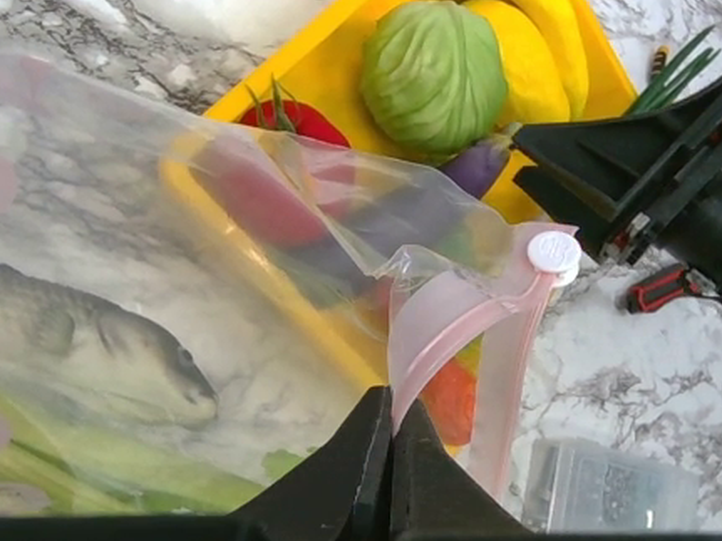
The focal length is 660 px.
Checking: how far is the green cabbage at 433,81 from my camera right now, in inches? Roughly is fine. Approx. 16 in
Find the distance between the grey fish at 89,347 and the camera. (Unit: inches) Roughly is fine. Approx. 14 in
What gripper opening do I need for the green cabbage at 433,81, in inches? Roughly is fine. Approx. 4 in
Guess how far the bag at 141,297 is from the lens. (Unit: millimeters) Approx. 365 mm
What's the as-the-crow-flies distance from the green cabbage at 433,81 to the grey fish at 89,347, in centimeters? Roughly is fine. Approx. 25 cm
